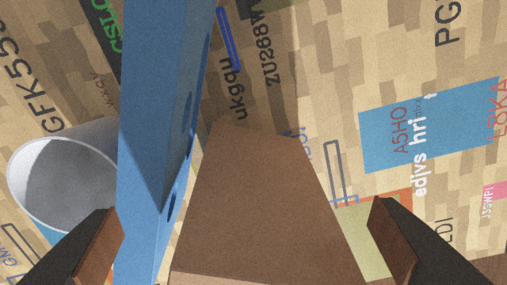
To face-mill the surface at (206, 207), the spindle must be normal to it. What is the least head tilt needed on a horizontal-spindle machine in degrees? 0
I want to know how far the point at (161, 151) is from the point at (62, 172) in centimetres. 13.6
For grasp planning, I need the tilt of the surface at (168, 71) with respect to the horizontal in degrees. 0
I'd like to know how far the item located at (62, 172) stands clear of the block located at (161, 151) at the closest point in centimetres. 0.5
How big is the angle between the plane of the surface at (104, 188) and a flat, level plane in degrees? 80
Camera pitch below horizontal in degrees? 66
